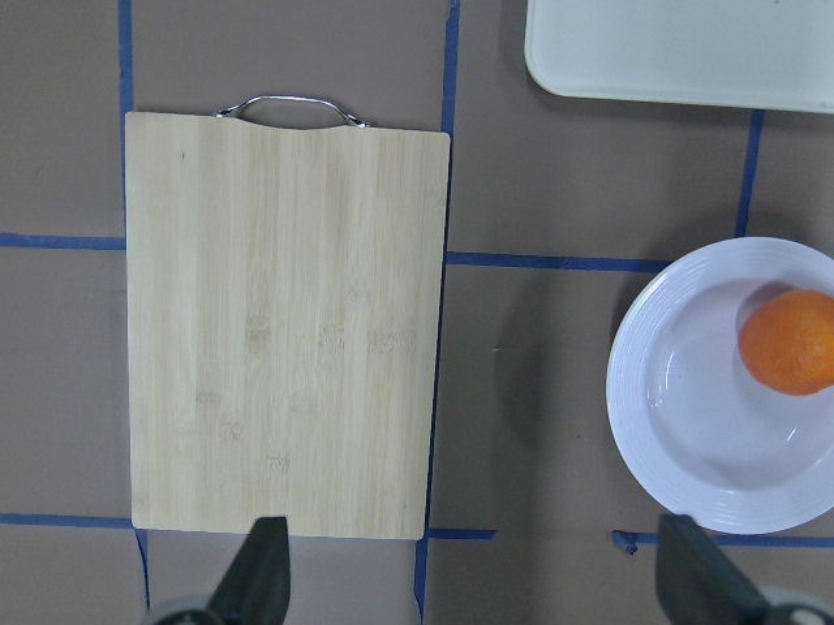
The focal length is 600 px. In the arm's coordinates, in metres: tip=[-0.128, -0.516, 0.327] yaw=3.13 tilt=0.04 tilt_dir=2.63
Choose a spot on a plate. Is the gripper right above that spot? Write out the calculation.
Plate: pixel (731, 452)
Spot straight below the gripper: (423, 333)
Error right in the picture ≈ 0.258 m
Error up in the picture ≈ -0.110 m
Picture right, in the arm's axes = (cos(yaw), sin(yaw)) = (cos(3.13), sin(3.13)) = (-1.000, 0.012)
Picture up, in the arm's axes = (-sin(yaw), cos(yaw)) = (-0.012, -1.000)
Move = error right · picture right + error up · picture up = 0.258 · (-1.000, 0.012) + (-0.110) · (-0.012, -1.000) = (-0.257, 0.113) m
Target = tip + move = (-0.128, -0.516) + (-0.257, 0.113) = (-0.385, -0.403) m
Length of the move = √((-0.257)² + 0.113²) = 0.281 m
Lined up (within 0.02 m)? 0.281 ≥ 0.02, so no
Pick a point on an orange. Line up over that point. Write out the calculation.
Orange: pixel (786, 339)
Spot straight below the gripper: (423, 333)
Error right in the picture ≈ 0.259 m
Error up in the picture ≈ -0.002 m
Picture right, in the arm's axes = (cos(yaw), sin(yaw)) = (cos(3.13), sin(3.13)) = (-1.000, 0.012)
Picture up, in the arm's axes = (-sin(yaw), cos(yaw)) = (-0.012, -1.000)
Move = error right · picture right + error up · picture up = 0.259 · (-1.000, 0.012) + (-0.002) · (-0.012, -1.000) = (-0.259, 0.005) m
Target = tip + move = (-0.128, -0.516) + (-0.259, 0.005) = (-0.387, -0.511) m
Length of the move = √((-0.259)² + 0.005²) = 0.259 m
Lined up before the move (within 0.02 m)? 0.259 ≥ 0.02, so no
